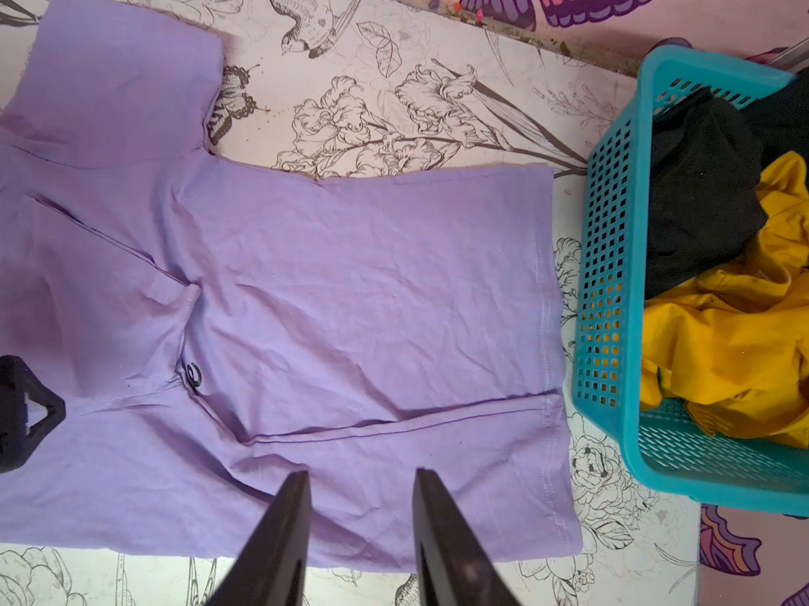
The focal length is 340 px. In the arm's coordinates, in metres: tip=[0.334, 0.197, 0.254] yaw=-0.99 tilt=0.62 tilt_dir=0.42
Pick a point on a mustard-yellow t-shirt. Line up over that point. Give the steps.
Mustard-yellow t-shirt: at (753, 337)
Going straight down, the gripper lands at: (335, 391)
Offset right in the picture: about 0.334 m
Offset up in the picture: about 0.050 m
Picture right, in the arm's axes = (cos(yaw), sin(yaw)) = (cos(-0.99), sin(-0.99)) = (0.549, -0.836)
Picture up, in the arm's axes = (-sin(yaw), cos(yaw)) = (0.836, 0.549)
Move = offset right * picture right + offset up * picture up = 0.334 * (0.549, -0.836) + 0.050 * (0.836, 0.549) = (0.225, -0.252) m
Goal = tip + move = (0.334, 0.197) + (0.225, -0.252) = (0.559, -0.055) m
Distance to move = sqrt(0.225^2 + (-0.252)^2) = 0.338 m
Lined up before the move (within 0.02 m)? 0.338 >= 0.02, so no
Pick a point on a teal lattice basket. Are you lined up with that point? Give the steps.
Teal lattice basket: at (611, 264)
Going straight down, the gripper lands at: (335, 391)
Offset right in the picture: about 0.256 m
Offset up in the picture: about 0.115 m
Picture right, in the arm's axes = (cos(yaw), sin(yaw)) = (cos(-0.99), sin(-0.99)) = (0.549, -0.836)
Picture up, in the arm's axes = (-sin(yaw), cos(yaw)) = (0.836, 0.549)
Move = offset right * picture right + offset up * picture up = 0.256 * (0.549, -0.836) + 0.115 * (0.836, 0.549) = (0.237, -0.151) m
Goal = tip + move = (0.334, 0.197) + (0.237, -0.151) = (0.571, 0.046) m
Distance to move = sqrt(0.237^2 + (-0.151)^2) = 0.281 m
Lined up (within 0.02 m)? 0.281 >= 0.02, so no
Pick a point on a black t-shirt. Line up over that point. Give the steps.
Black t-shirt: at (699, 199)
Going straight down, the gripper lands at: (335, 391)
Offset right in the picture: about 0.312 m
Offset up in the picture: about 0.162 m
Picture right, in the arm's axes = (cos(yaw), sin(yaw)) = (cos(-0.99), sin(-0.99)) = (0.549, -0.836)
Picture up, in the arm's axes = (-sin(yaw), cos(yaw)) = (0.836, 0.549)
Move = offset right * picture right + offset up * picture up = 0.312 * (0.549, -0.836) + 0.162 * (0.836, 0.549) = (0.307, -0.172) m
Goal = tip + move = (0.334, 0.197) + (0.307, -0.172) = (0.641, 0.025) m
Distance to move = sqrt(0.307^2 + (-0.172)^2) = 0.352 m
Lined up before the move (within 0.02 m)? 0.352 >= 0.02, so no
